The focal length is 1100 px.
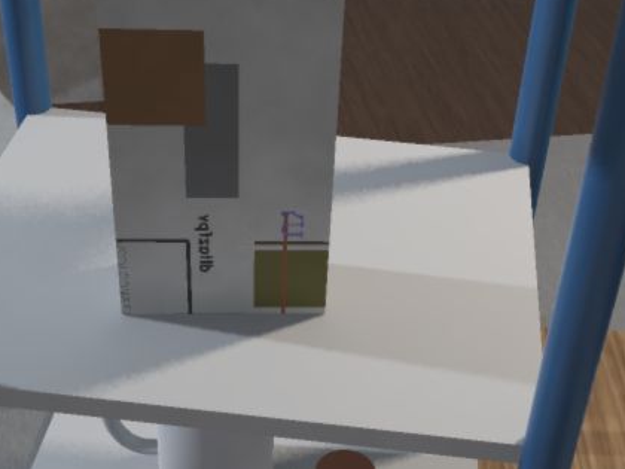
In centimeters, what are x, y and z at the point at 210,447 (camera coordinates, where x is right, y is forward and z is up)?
(-5.8, 63.0, -12.1)

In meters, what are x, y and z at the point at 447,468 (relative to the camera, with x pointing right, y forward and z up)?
(0.088, 0.717, -0.152)

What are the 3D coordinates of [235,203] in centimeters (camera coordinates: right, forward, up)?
(-3.2, 46.2, 1.3)

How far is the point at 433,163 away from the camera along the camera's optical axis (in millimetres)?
606

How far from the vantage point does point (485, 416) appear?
0.455 metres

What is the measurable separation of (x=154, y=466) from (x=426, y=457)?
0.177 meters

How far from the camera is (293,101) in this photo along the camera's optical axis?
43.4cm

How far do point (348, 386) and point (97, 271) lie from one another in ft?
0.447

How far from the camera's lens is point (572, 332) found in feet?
1.287

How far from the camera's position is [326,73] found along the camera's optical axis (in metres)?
0.427

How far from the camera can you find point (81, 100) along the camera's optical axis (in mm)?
2660

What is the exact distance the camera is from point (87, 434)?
730mm

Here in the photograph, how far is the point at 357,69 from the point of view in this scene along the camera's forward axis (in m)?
2.865

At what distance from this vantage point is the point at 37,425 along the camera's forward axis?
2.466ft
